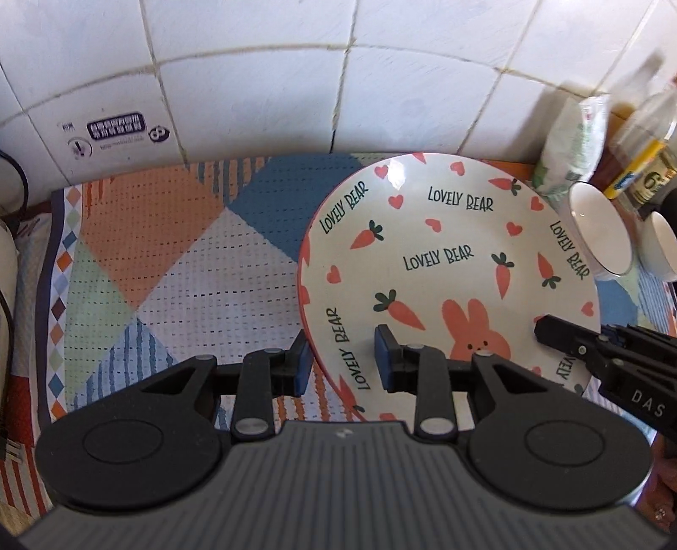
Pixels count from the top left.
Do you have the perforated patchwork mat in sight? Answer yes or no.
Answer: yes
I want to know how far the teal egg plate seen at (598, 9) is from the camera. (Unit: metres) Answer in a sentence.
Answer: This image doesn't seem to have a teal egg plate in it.
